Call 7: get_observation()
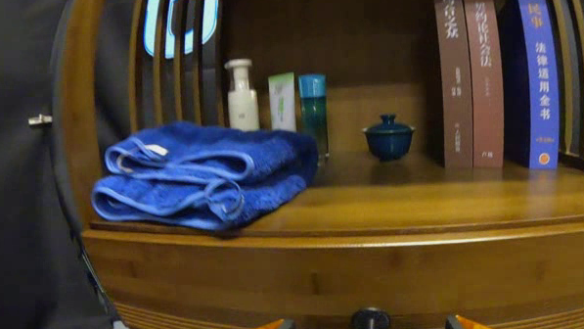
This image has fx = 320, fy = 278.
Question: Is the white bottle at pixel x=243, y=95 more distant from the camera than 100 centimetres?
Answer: no

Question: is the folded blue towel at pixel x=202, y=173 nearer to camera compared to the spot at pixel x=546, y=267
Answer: no

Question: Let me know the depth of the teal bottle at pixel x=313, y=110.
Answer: approximately 44.0 centimetres

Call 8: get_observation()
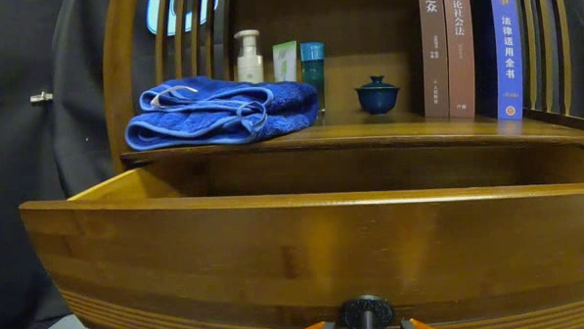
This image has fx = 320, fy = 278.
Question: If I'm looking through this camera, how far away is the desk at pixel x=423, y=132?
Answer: approximately 27.6 centimetres

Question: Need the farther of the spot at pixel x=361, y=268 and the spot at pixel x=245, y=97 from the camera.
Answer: the spot at pixel x=245, y=97

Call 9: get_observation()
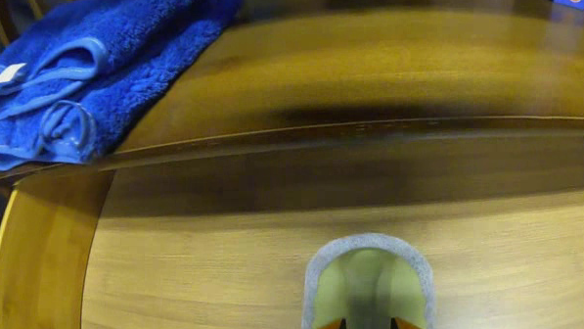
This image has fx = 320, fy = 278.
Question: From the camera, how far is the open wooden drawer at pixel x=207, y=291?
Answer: approximately 20.9 centimetres

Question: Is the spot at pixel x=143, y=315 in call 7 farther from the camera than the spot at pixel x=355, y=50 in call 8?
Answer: no

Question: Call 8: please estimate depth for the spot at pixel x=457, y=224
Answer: approximately 12.6 centimetres

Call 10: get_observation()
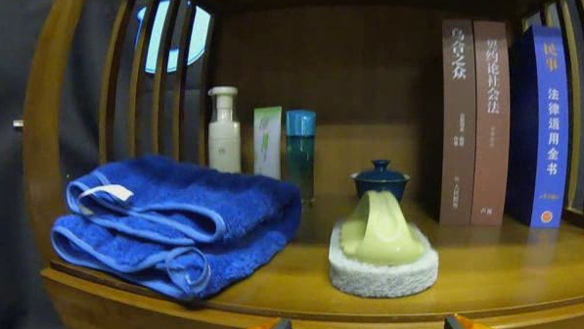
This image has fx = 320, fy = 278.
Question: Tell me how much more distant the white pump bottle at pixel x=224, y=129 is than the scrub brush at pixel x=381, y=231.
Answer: approximately 23.4 centimetres

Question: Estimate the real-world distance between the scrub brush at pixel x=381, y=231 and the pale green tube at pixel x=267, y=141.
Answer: approximately 26.3 centimetres

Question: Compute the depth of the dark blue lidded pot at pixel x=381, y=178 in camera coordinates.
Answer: approximately 37.1 centimetres

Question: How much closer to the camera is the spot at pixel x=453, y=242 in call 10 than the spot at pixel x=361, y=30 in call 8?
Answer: 30.7 centimetres

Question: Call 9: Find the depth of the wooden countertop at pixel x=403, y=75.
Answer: approximately 12.4 centimetres

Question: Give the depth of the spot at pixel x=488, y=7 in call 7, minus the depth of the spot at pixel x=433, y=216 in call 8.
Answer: 16.9 centimetres

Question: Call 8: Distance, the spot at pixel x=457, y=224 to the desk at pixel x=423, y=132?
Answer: approximately 17.0 centimetres

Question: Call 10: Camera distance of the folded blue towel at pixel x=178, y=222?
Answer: approximately 20.7 centimetres

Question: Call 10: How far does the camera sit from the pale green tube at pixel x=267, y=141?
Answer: approximately 42.3 centimetres

